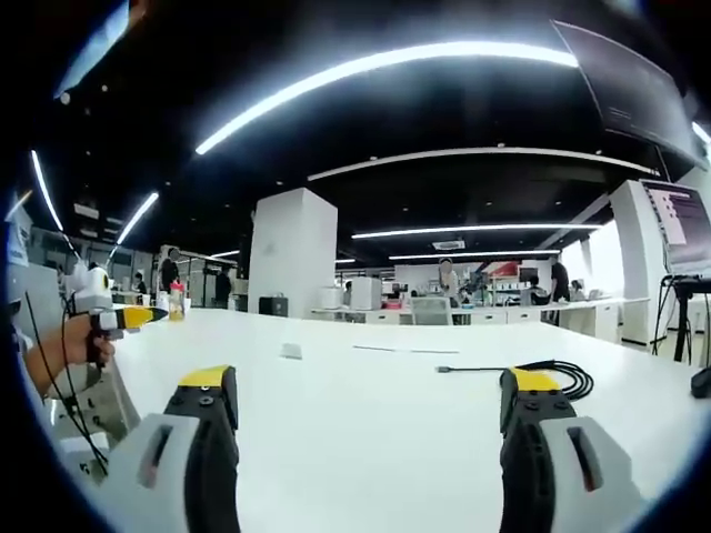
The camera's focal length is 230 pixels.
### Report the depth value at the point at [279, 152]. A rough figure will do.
About 270 cm.

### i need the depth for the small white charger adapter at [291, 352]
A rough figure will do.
That's 49 cm.

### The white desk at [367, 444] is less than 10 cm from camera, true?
Nope

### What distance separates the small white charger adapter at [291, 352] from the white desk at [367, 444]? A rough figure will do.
Roughly 36 cm.

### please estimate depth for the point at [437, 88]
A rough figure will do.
That's 173 cm.

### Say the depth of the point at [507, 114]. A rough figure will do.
187 cm from the camera.

